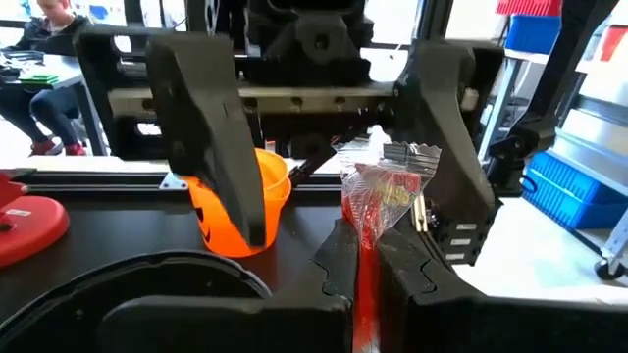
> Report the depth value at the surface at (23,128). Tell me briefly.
It's roughly 2068 millimetres from the lens.
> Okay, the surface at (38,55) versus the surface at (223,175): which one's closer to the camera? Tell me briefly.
The surface at (223,175) is nearer.
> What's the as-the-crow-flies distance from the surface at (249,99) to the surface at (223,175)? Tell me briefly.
~44 millimetres
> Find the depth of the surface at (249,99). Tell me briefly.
143 millimetres or so.
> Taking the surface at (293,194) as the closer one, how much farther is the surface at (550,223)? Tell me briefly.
Roughly 1502 millimetres farther from the camera.
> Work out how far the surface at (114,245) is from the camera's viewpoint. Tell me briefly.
Somewhere near 453 millimetres.
